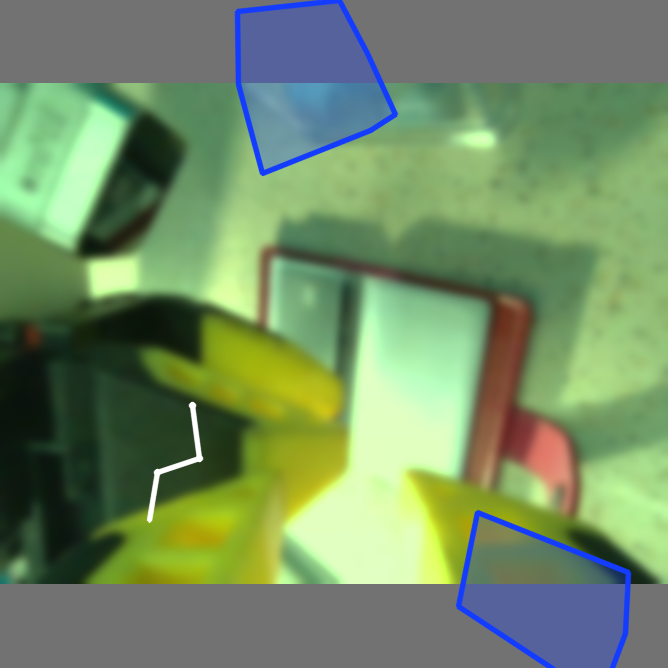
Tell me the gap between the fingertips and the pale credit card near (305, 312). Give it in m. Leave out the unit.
0.133
